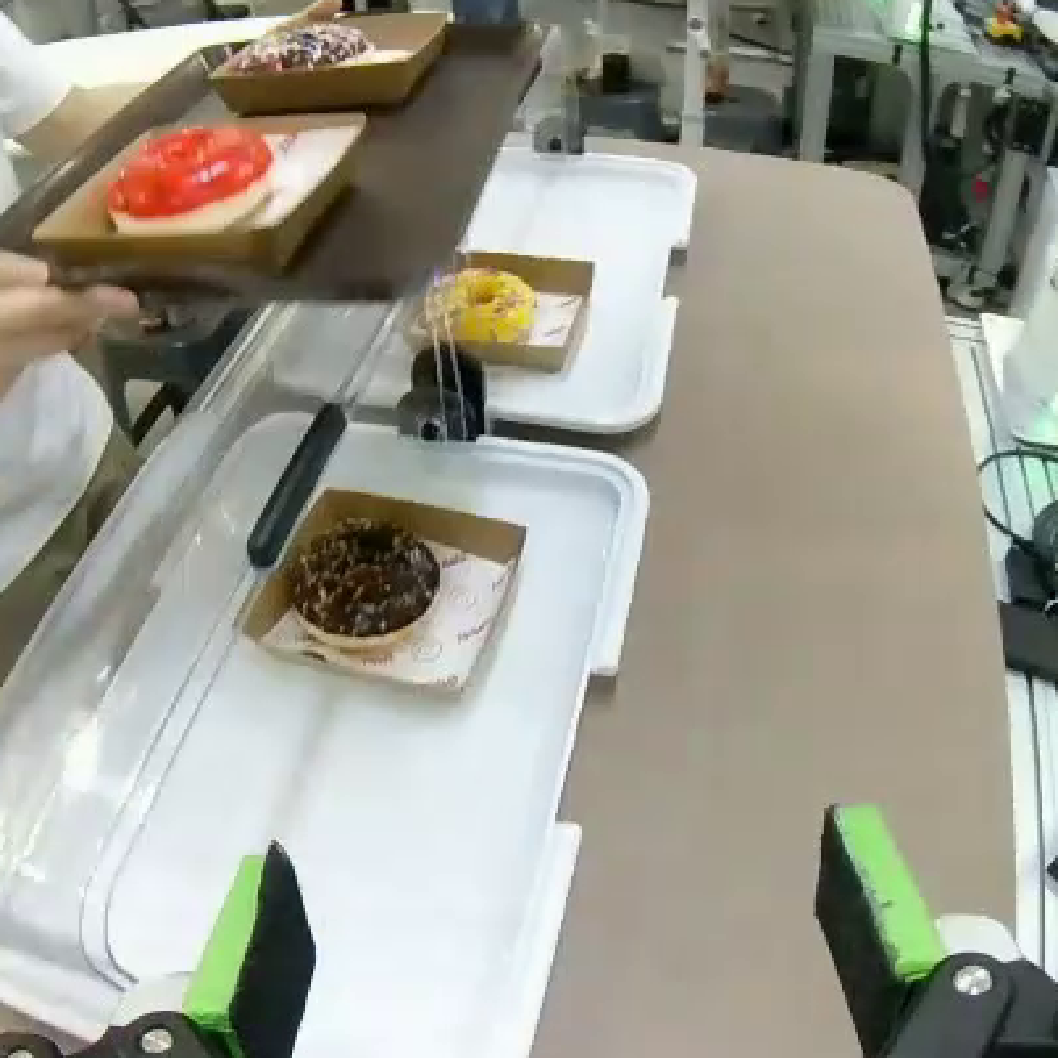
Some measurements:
Q1. open gripper how much for the chocolate donut @ 361,585?
(1) 6 cm (2) 9 cm (3) 4 cm
A1. (2)

Q2. Which sits further from the lens, the brown cardboard box @ 480,548 or the yellow sprinkled donut @ 485,303?
(1) the yellow sprinkled donut (2) the brown cardboard box
A2. (1)

Q3. The chocolate donut @ 361,585 — depth?
(1) 39 cm (2) 57 cm
A3. (2)

